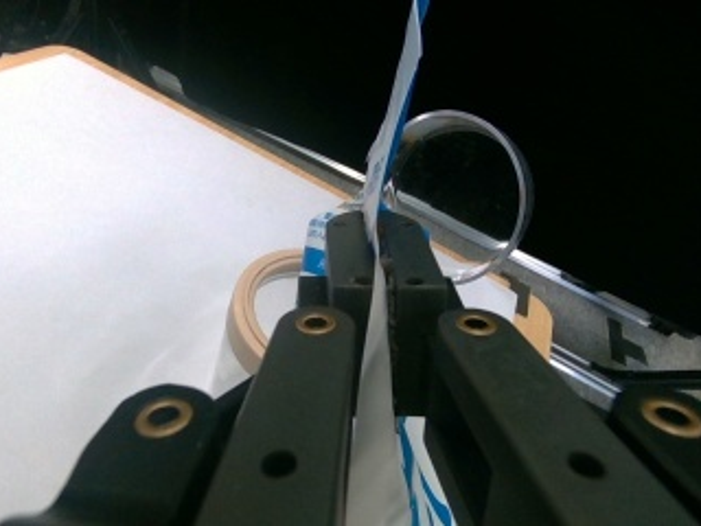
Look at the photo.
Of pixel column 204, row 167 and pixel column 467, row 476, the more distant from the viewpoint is pixel column 204, row 167.
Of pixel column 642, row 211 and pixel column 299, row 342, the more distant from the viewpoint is pixel column 642, row 211.
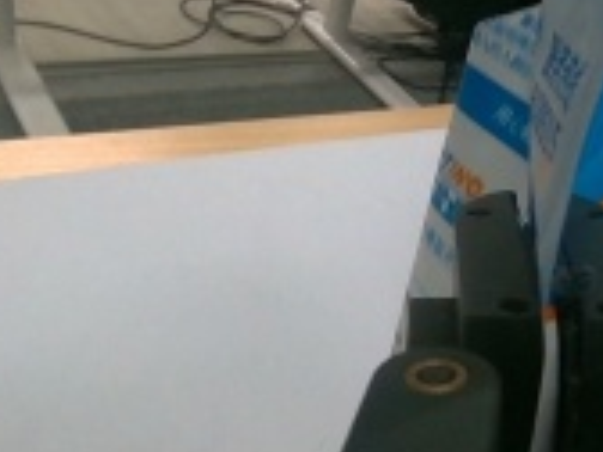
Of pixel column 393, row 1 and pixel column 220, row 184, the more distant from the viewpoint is pixel column 393, row 1.
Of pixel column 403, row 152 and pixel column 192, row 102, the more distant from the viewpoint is pixel column 192, row 102.
